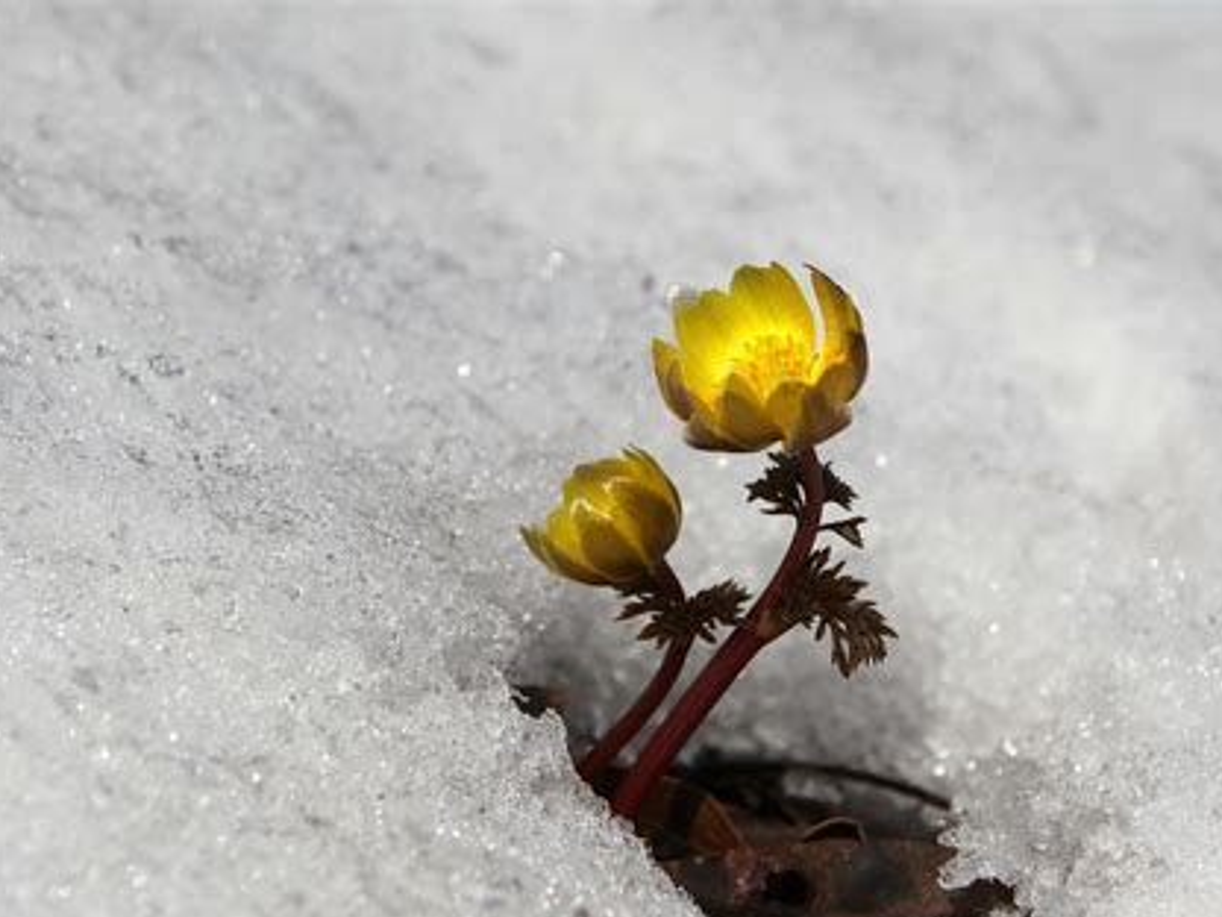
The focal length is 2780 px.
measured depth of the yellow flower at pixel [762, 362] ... 439 mm
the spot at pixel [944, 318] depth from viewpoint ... 594 mm
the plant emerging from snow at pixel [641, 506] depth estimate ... 439 mm
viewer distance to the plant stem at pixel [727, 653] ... 449 mm
